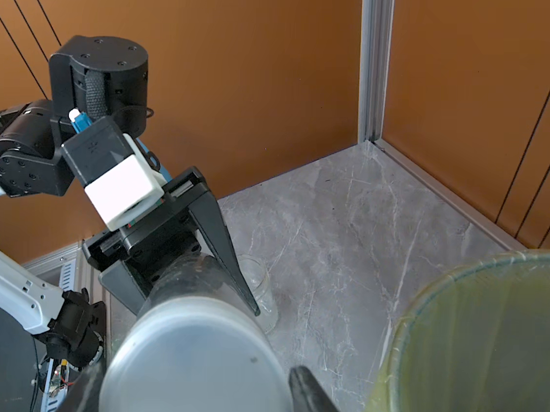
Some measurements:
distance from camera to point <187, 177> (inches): 9.0
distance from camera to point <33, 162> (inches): 9.2
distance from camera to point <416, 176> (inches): 31.4
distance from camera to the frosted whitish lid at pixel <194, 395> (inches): 3.2
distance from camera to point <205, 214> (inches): 8.6
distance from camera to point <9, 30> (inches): 18.8
